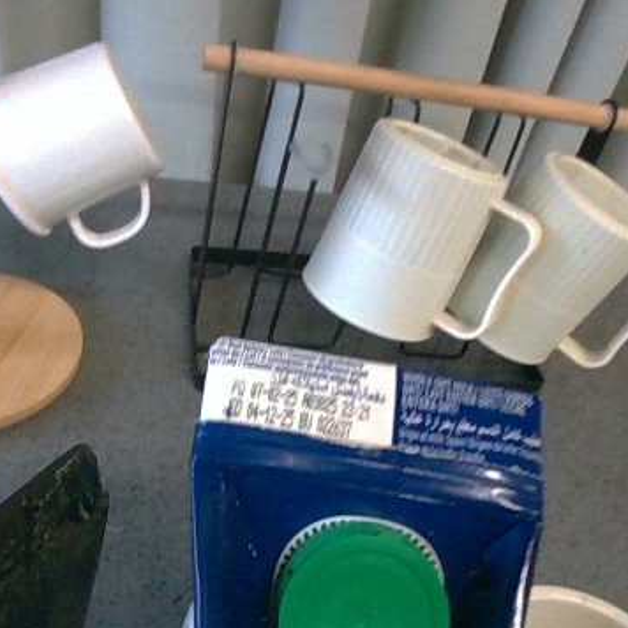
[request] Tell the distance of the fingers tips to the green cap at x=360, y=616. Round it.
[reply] About 3 centimetres.
